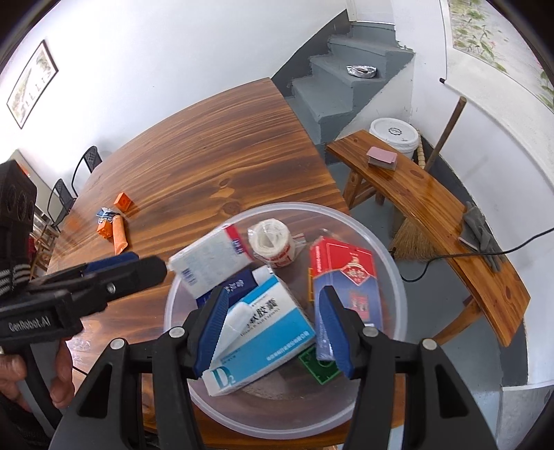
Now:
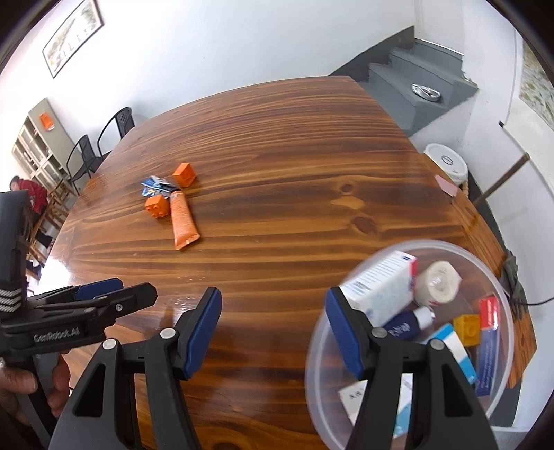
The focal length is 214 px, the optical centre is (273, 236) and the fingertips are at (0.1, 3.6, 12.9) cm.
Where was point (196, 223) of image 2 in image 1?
[128, 236]
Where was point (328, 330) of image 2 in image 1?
[176, 291]
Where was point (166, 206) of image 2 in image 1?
[110, 228]
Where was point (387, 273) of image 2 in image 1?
[203, 239]
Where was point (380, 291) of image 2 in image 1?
[192, 254]
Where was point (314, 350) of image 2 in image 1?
[167, 305]
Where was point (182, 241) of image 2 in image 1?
[118, 250]
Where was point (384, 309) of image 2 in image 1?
[205, 269]
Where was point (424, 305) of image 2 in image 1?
[265, 263]
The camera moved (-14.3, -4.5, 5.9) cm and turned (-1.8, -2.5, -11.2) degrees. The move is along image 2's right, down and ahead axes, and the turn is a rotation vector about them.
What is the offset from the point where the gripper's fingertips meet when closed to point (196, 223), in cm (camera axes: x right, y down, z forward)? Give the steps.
In image 1: (128, 236)
Lens distortion: too large to triangulate
Depth by eye ~ 28.6 cm
Right of the camera ~ -10.7 cm
Down from the camera ~ -1.8 cm
Offset = (right, down, depth) - fingertips = (-10.7, -1.8, 28.6) - (0.1, 3.6, 12.9) = (-10.8, -5.4, 15.7) cm
Between the fingers? no
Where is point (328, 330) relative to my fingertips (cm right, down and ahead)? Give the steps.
In image 1: (176, 291)
Lens distortion: too large to triangulate
Depth by eye ~ 15.0 cm
Right of the camera ~ 4.3 cm
Down from the camera ~ 7.3 cm
Offset = (right, down, depth) - fingertips = (4.3, 7.3, 15.0) - (0.1, 3.6, 12.9) = (4.2, 3.7, 2.1) cm
Between the fingers? no
